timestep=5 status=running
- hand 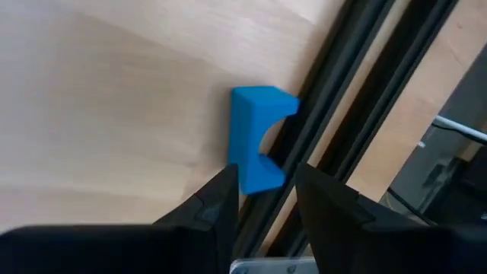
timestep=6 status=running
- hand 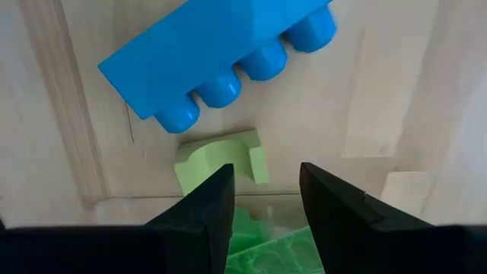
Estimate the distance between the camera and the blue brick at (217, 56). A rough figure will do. Depth: 14 cm.
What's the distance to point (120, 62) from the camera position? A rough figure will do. Around 13 cm.
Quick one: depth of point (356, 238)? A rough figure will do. 6 cm or so.
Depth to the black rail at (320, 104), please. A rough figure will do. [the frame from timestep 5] About 17 cm from the camera.
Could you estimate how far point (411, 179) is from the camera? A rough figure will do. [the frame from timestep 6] The depth is 23 cm.
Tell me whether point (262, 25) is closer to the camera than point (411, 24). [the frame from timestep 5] Yep
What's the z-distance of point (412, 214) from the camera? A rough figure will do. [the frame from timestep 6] About 24 cm.
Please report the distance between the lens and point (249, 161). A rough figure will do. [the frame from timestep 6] 18 cm from the camera.
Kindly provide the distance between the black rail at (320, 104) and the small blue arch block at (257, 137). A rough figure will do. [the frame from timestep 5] I'd say 6 cm.
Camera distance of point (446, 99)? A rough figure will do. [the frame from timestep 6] 19 cm or so.
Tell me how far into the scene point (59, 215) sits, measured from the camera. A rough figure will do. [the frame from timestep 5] About 15 cm.
